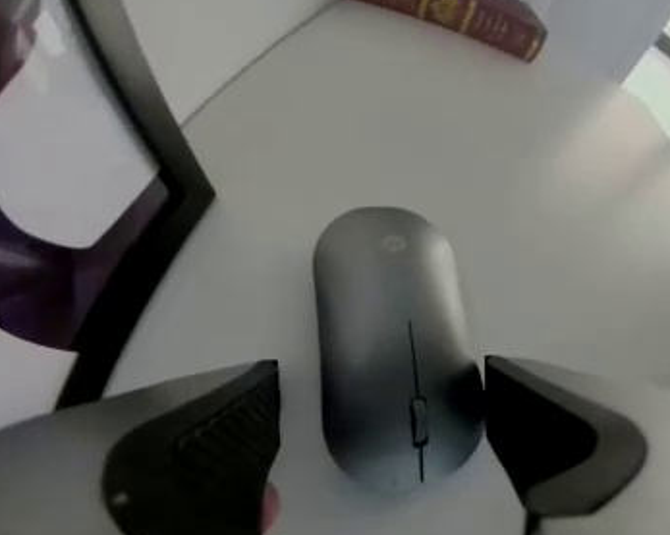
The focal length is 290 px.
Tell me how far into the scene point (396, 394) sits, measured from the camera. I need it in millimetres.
Approximately 101 millimeters
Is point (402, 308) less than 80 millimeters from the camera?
Nope
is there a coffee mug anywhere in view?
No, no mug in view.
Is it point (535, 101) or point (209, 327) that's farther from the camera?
Point (535, 101)
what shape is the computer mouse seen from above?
It's an elongated oval with rounded ends.
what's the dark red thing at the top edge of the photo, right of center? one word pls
Book
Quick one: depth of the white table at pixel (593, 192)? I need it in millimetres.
Approximately 185 millimeters
